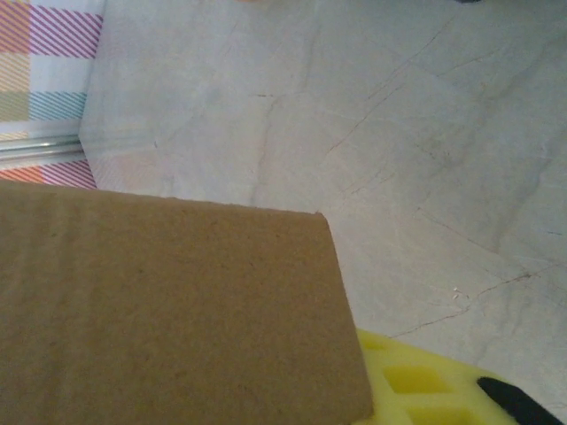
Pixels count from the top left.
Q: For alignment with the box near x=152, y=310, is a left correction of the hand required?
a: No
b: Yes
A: b
